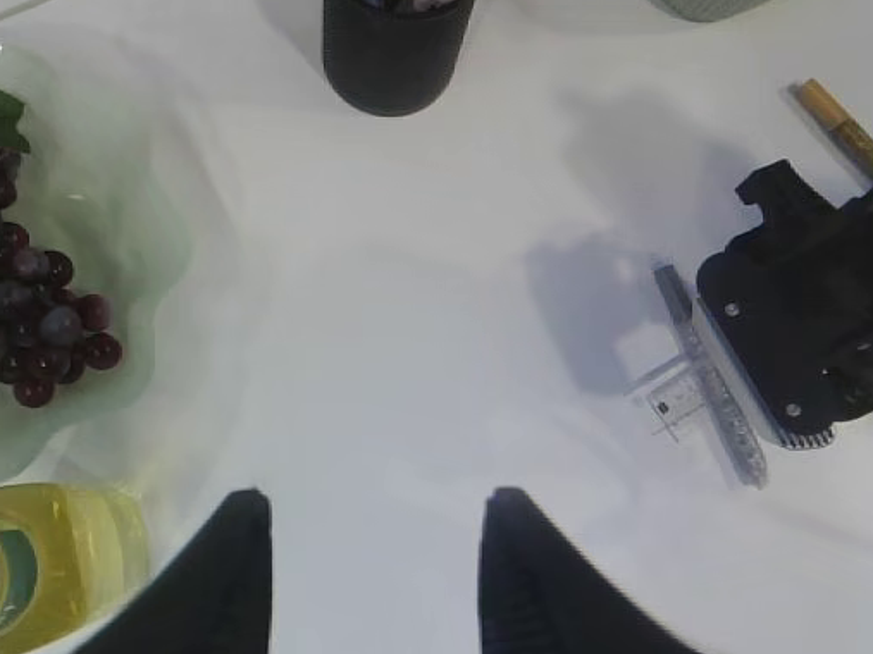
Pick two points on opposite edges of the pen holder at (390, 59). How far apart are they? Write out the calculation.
True span ≈ 7.6 cm
Opposite edges: (322, 28), (465, 28)
Span in the image = 465 − 322 = 143 px
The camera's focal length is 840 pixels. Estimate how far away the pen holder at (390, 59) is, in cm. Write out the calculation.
Distance = focal length × true span / span in the image = 840 × 7.6 / 143 = 44.6 cm
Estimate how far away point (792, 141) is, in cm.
51.0
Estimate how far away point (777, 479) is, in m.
0.46
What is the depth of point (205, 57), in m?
0.50
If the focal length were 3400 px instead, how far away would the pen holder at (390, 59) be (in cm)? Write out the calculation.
Distance = focal length × true span / span in the image = 3400 × 7.6 / 143 = 180.7 cm
